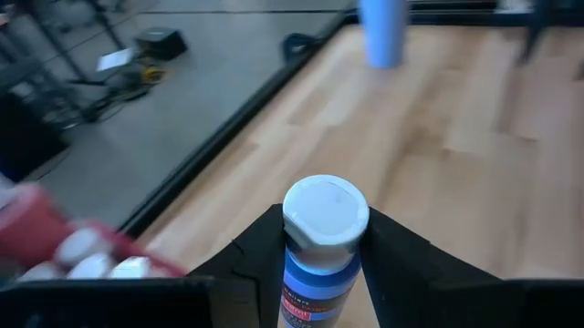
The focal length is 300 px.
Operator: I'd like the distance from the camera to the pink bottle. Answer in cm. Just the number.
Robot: 21.5
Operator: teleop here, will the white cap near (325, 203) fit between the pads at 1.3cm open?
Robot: no
